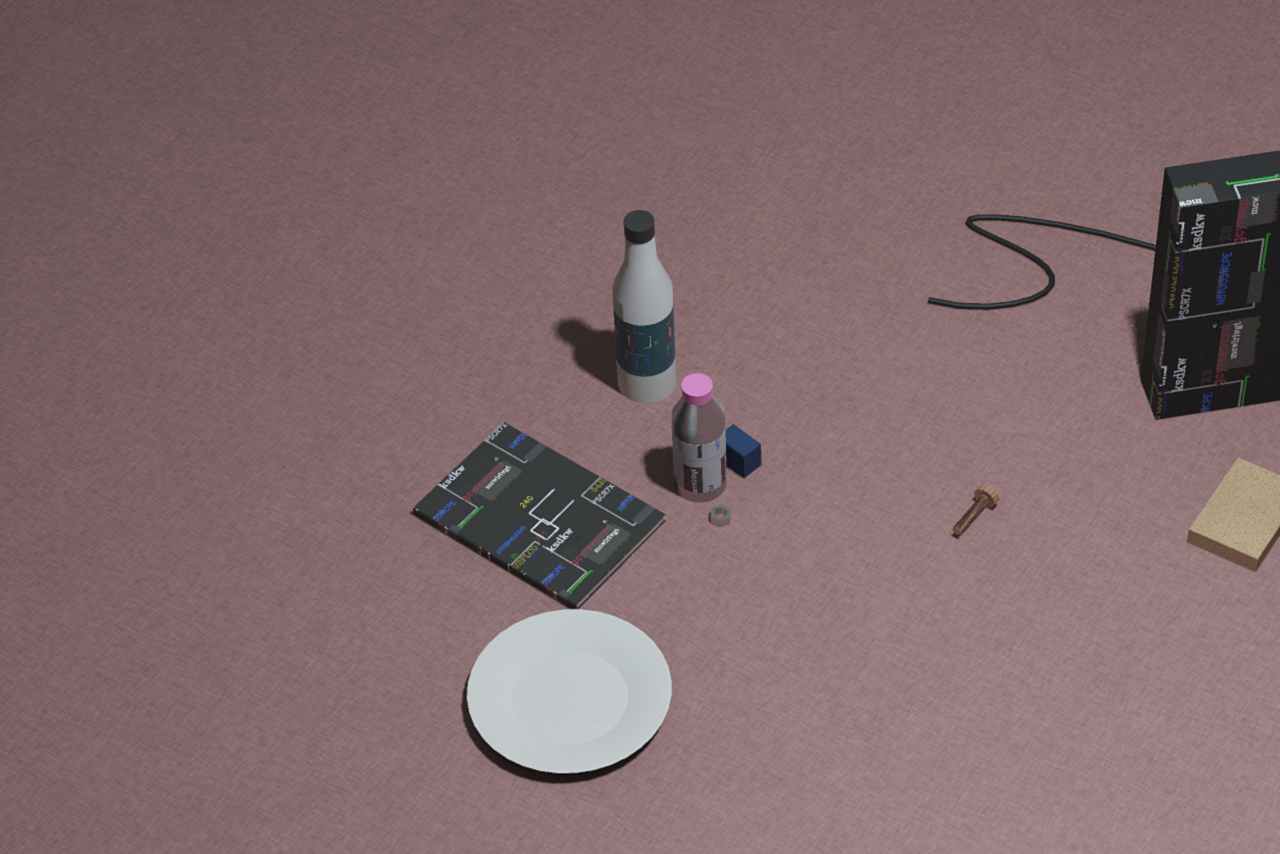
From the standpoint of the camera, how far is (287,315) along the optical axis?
345.0 cm

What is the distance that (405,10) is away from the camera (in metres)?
3.766

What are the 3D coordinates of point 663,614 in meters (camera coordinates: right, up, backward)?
(0.023, -0.180, -3.165)

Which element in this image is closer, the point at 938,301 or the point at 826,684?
the point at 826,684

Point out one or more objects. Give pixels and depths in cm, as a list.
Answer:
- box [1240, 516]: 319.4 cm
- plate [569, 691]: 310.2 cm

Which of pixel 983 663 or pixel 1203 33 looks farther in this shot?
pixel 1203 33

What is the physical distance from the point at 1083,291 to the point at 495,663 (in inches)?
30.27

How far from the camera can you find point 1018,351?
11.082 ft

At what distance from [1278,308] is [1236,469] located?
0.163 m

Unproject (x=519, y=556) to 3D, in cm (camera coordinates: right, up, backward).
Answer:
(-11.7, -12.6, -320.6)

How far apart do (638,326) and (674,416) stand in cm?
12.0

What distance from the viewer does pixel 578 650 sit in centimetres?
313.4

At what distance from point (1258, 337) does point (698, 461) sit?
0.566m

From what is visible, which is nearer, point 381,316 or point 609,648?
point 609,648

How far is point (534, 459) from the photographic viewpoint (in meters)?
3.289

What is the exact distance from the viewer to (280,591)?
320.1 cm

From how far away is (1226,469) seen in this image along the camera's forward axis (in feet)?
10.701

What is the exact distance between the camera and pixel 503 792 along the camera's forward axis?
3.033 m
